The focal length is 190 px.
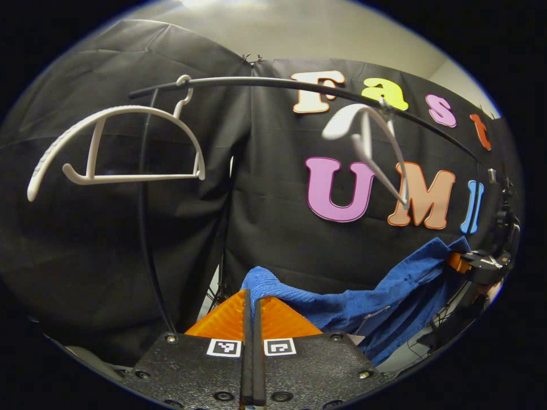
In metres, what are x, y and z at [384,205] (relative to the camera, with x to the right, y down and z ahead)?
(0.446, 0.002, 0.635)

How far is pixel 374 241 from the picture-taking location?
2.164ft

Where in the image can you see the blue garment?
(343, 302)

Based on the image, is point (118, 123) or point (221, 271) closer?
point (118, 123)

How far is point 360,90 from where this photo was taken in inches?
24.35

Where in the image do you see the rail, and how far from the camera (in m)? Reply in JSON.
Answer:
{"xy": [286, 85], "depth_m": 0.209}

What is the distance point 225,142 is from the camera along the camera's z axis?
0.744 m

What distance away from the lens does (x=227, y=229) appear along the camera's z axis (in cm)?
91.7

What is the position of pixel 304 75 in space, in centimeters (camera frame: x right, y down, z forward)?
(18.8, -76.1, 71.1)

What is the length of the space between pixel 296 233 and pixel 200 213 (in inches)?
16.37

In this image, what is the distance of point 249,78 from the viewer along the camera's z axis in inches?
7.88

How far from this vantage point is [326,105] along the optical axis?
2.257 ft

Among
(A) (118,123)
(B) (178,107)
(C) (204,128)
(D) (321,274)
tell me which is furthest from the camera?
(D) (321,274)

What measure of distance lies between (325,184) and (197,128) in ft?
1.853

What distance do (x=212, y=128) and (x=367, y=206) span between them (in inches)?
28.82

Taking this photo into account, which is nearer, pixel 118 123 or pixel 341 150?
pixel 118 123

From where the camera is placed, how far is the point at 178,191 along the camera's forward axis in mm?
564

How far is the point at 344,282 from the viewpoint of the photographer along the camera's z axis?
28.19 inches

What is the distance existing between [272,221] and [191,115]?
61.5 cm
